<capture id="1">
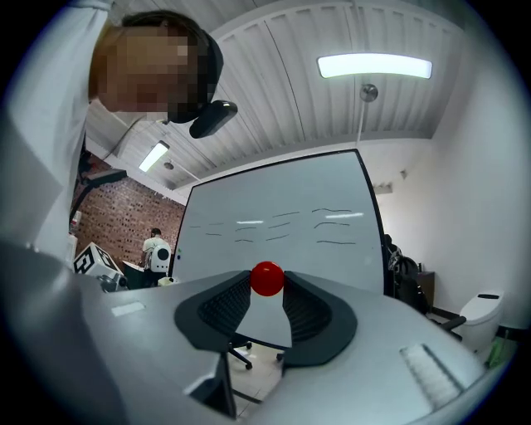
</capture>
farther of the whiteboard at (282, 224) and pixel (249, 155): pixel (249, 155)
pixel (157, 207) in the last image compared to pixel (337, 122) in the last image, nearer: pixel (337, 122) in the last image
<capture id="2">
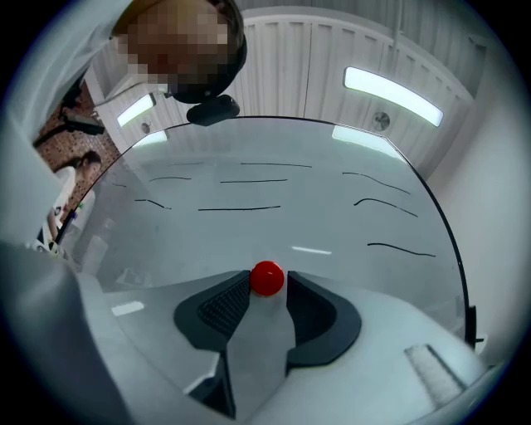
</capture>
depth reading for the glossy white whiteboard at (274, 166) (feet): 0.7
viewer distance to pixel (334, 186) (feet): 0.6
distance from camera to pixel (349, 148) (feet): 0.8
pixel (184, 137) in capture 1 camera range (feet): 5.7
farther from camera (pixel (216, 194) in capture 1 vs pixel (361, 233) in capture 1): pixel (216, 194) in capture 1
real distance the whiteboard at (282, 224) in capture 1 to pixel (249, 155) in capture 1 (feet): 6.5
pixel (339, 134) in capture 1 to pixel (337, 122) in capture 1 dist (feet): 0.8
